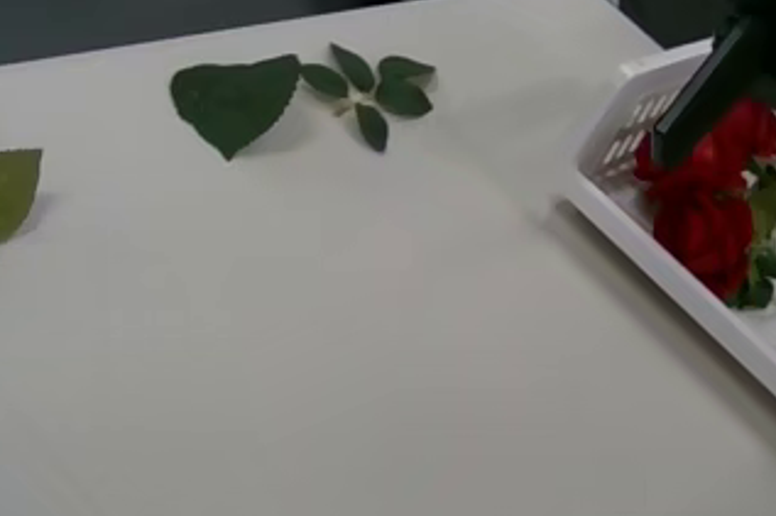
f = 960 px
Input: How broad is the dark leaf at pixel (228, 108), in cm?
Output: About 6.7 centimetres
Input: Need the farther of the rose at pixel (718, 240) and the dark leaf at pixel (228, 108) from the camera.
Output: The rose
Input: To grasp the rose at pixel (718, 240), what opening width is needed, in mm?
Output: About 83 millimetres
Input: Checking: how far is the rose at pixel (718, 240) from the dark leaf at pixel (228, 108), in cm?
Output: About 37.9 centimetres
